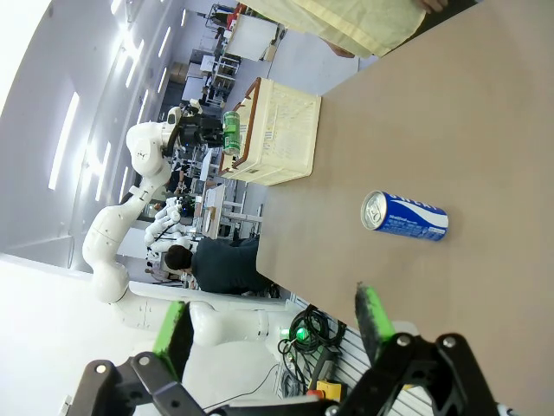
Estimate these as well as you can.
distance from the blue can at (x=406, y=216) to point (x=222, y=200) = 2684 mm
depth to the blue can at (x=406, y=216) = 388 mm
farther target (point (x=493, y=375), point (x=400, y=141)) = Point (x=400, y=141)
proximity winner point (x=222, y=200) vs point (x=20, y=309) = Point (x=20, y=309)
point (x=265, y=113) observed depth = 831 mm
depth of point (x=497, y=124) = 351 mm
